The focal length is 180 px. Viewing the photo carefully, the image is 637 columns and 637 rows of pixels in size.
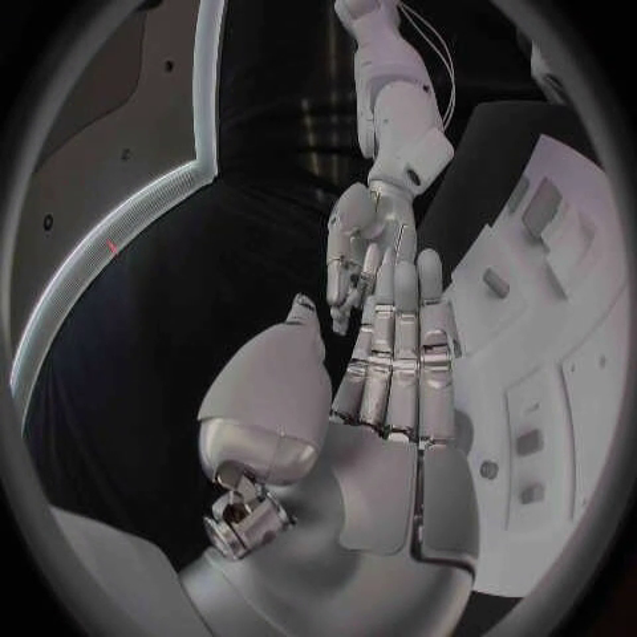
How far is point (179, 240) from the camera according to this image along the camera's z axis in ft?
3.308

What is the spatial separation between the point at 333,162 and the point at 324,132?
19.9cm

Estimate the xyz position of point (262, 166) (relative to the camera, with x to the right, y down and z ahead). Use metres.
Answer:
(-0.522, -1.099, 1.354)

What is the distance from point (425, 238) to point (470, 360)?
17.07 inches

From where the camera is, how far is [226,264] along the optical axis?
0.996 metres

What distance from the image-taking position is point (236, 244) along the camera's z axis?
1089 millimetres

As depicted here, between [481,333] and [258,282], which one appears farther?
[258,282]

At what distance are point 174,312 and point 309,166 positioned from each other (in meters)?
1.254

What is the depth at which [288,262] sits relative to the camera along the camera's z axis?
3.624ft

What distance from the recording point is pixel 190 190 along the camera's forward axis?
4.198 ft

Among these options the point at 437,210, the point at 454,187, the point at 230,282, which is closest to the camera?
the point at 454,187

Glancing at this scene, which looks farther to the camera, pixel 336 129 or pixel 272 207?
pixel 272 207

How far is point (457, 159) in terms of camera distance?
0.354m

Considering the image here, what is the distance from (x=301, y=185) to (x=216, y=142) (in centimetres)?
97.9

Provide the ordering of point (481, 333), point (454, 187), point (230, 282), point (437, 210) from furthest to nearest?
point (230, 282)
point (437, 210)
point (454, 187)
point (481, 333)

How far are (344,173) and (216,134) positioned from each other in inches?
50.86

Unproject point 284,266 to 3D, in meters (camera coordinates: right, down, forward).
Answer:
(-0.219, -0.260, 1.083)

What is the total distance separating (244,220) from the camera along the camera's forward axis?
4.024 feet

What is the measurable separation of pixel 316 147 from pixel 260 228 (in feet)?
2.135

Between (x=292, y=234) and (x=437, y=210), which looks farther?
(x=292, y=234)

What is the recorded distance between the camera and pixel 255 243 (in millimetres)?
1129

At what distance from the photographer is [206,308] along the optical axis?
832 millimetres

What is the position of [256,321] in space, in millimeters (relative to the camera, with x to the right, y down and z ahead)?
(-317, 14, 869)
